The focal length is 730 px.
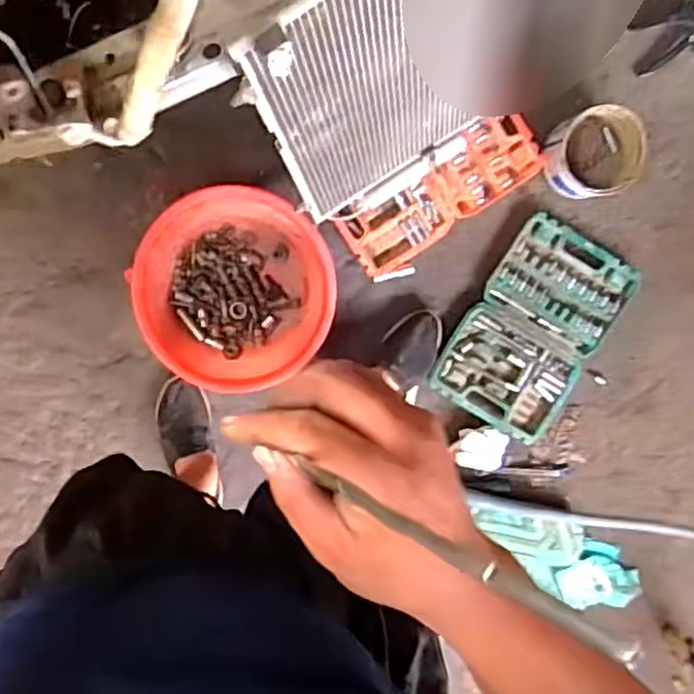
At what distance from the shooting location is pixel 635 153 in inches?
54.78

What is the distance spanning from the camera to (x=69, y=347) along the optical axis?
142.4 centimetres

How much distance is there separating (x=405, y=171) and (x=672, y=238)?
535mm

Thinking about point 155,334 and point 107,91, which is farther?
point 155,334

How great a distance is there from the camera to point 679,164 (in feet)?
5.06

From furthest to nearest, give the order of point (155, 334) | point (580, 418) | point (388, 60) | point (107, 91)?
point (580, 418), point (155, 334), point (388, 60), point (107, 91)

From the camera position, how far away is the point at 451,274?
4.735ft

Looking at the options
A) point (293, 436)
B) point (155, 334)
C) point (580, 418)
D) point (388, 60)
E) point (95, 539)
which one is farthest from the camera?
point (580, 418)

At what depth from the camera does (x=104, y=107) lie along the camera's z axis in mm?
867

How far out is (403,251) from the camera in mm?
1425

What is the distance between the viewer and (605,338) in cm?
151.2

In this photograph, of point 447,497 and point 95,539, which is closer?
point 447,497

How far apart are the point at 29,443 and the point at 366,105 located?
93.5 cm

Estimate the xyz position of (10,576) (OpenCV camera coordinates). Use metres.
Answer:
(-0.289, 0.196, 0.588)

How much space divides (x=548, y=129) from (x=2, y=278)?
1.09 m

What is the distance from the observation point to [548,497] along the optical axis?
5.069ft

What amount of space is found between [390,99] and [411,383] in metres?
0.57

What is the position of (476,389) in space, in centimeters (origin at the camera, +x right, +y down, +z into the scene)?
(24.4, 8.5, 148.0)

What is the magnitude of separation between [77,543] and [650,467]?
1287mm

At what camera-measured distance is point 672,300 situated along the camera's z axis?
1.54 metres

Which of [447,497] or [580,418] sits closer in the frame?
[447,497]

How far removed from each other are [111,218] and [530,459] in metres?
0.97

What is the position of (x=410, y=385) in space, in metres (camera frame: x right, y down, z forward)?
(0.115, 0.076, 1.463)
